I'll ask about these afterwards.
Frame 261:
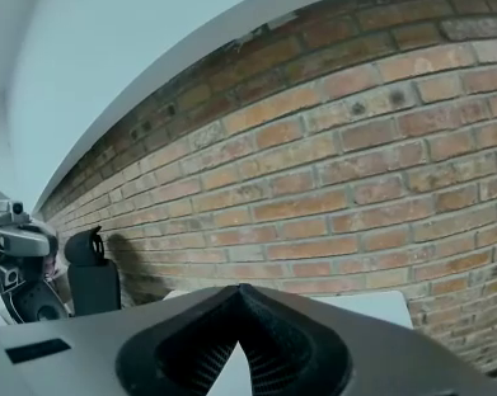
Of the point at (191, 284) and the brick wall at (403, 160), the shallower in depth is the brick wall at (403, 160).
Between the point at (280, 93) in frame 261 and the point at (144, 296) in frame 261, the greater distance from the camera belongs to the point at (144, 296) in frame 261.
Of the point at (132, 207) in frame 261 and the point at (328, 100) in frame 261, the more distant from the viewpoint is the point at (132, 207) in frame 261.
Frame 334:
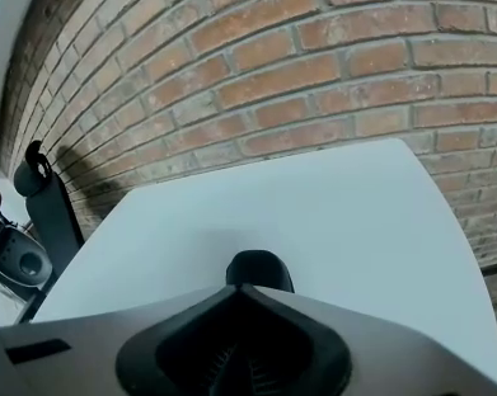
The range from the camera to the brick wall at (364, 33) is 226 millimeters.
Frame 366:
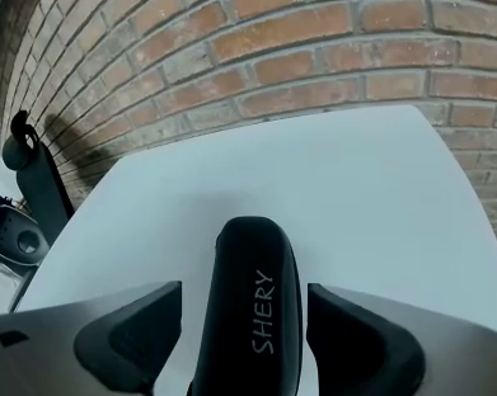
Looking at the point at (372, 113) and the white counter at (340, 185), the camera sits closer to the white counter at (340, 185).
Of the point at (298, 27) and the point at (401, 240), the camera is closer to the point at (401, 240).
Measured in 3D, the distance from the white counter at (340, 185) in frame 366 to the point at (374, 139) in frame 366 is 104 millimeters.
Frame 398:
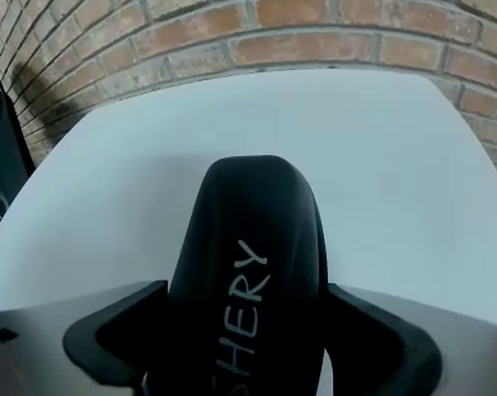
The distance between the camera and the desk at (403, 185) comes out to 142 millimeters.
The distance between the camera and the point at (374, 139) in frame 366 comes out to 252 millimeters.
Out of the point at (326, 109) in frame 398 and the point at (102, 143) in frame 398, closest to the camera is the point at (326, 109) in frame 398.
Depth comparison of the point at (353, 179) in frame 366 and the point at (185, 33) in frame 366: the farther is the point at (185, 33) in frame 366.
